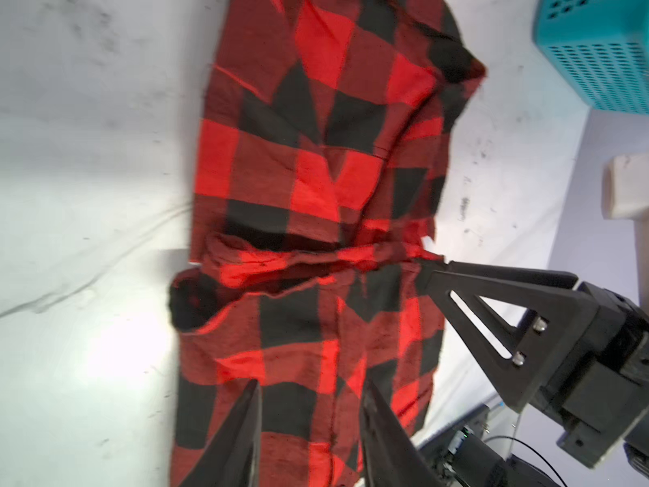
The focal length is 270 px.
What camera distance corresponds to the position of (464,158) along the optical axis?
31.2cm

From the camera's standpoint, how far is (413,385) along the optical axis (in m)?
0.268

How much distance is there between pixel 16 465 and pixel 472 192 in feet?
1.414

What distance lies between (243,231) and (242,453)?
0.117 metres

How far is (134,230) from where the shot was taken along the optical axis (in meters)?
0.149

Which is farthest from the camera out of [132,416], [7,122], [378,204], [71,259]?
[378,204]

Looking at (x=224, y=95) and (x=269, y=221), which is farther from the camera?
(x=269, y=221)

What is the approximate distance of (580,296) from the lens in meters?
0.140

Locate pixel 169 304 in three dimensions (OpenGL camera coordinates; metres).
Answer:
(-0.083, -0.031, -0.144)

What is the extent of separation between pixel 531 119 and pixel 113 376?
52.0cm

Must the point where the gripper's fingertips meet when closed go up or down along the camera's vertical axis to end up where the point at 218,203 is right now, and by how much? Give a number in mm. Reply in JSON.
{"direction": "up", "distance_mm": 72}

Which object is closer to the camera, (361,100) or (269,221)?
(269,221)

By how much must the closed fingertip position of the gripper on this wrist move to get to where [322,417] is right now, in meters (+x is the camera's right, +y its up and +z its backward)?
(0.002, -0.066, -0.102)

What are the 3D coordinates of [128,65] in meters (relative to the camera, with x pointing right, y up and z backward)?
(-0.098, 0.083, -0.131)

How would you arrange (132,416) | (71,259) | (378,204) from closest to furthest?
(71,259) < (132,416) < (378,204)

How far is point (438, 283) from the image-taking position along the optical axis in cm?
19.1

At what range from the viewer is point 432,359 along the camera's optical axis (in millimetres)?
280

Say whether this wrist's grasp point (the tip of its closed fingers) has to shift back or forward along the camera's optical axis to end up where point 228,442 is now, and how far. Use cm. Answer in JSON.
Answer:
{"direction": "back", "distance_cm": 2.8}

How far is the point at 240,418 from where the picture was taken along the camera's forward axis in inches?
2.90

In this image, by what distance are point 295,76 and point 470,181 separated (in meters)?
0.259

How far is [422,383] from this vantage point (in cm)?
27.7

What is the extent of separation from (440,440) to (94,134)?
0.539 meters

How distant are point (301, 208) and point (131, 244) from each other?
0.100 m

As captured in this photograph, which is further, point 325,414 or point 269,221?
point 325,414

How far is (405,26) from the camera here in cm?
21.7

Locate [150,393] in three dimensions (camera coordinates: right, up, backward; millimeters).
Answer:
(-112, -89, -173)

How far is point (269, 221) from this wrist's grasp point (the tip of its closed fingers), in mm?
104
